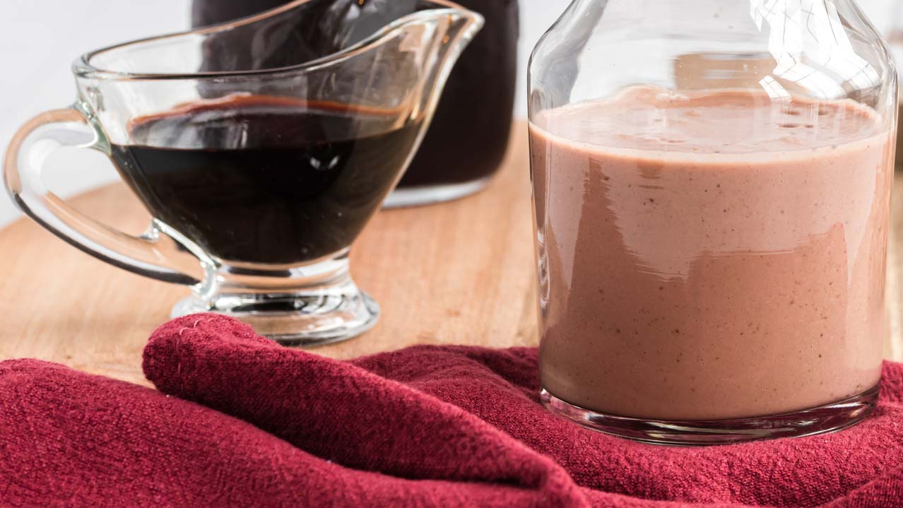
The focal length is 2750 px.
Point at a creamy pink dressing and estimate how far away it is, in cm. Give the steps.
Position in the image: (711, 251)
Edge pixels: (541, 263), (886, 243)
Size in the image = sqrt((886 - 541)^2 + (263 - 243)^2) = 346 px
Real size: about 7.0 cm
Depth = focal length * real size / size in the image = 2750 * 7.0 / 346 = 55.6 cm
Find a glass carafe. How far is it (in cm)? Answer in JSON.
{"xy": [709, 104], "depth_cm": 56.2}
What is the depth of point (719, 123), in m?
0.557
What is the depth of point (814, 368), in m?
0.560
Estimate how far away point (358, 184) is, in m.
0.632
